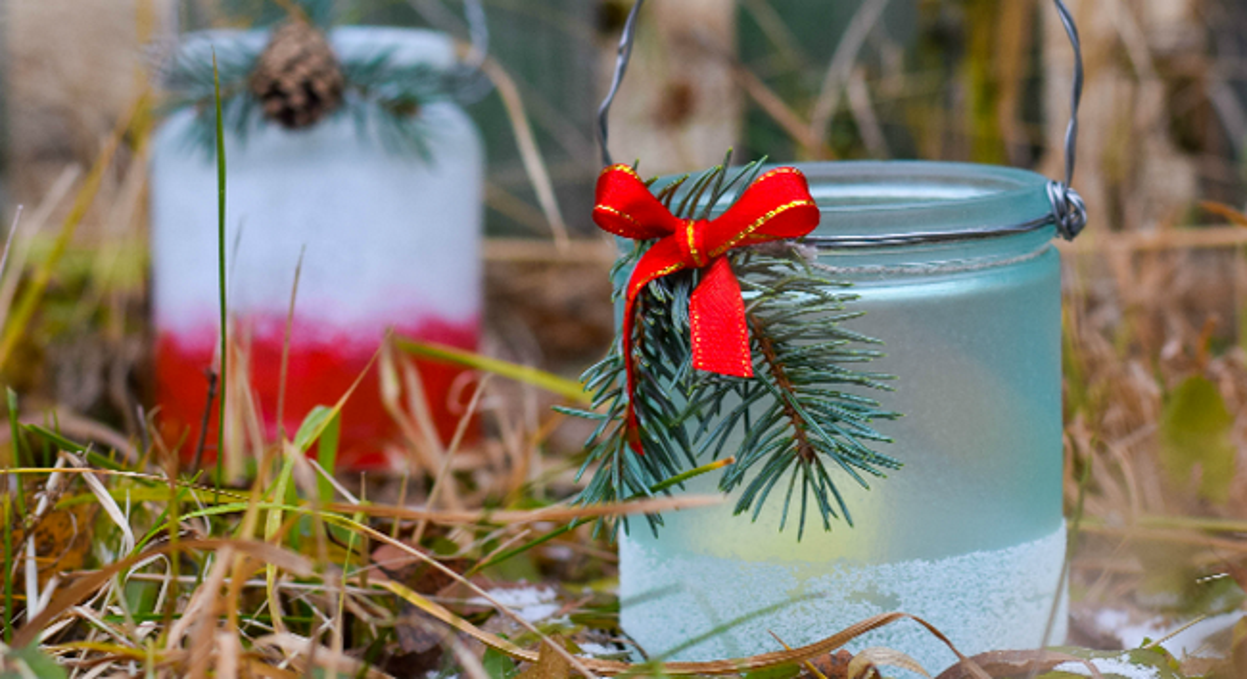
real length of the glass jar lantern at (942, 440) (inches)?
3.9 inches.

What width must the gripper clear to close on the pine sprig at (741, 413) (inches)?
2.5 inches.

In the real world, how wide is the blurred background jar at (313, 231) (inches)?
4.0 inches.

